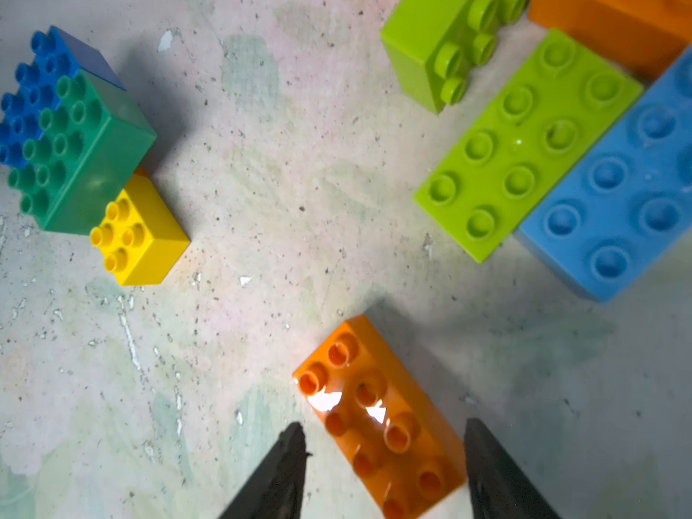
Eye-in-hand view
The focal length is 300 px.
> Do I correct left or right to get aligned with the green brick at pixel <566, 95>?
Right, judging by the image.
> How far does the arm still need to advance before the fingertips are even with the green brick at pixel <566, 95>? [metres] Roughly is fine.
0.04 m more.
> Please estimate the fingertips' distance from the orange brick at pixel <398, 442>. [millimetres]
Around 13 mm to the orange brick at pixel <398, 442>.
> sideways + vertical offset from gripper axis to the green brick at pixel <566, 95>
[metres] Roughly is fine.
The alignment correction needed for the green brick at pixel <566, 95> in the end effector's frame is 0.05 m to the right and 0.09 m up.
